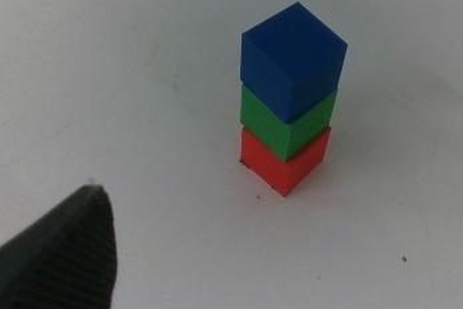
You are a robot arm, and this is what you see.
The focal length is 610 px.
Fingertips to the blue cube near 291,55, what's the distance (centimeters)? The straight-line distance between the gripper tips and the blue cube near 291,55 is 27.5 centimeters.
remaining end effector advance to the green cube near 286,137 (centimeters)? The along-axis distance from the fingertips to the green cube near 286,137 works out to 28.8 centimeters.
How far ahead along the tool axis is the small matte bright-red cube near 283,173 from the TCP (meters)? Ignoring sideways offset, the small matte bright-red cube near 283,173 is ahead of the fingertips along the gripper's pointing direction by 0.314 meters.
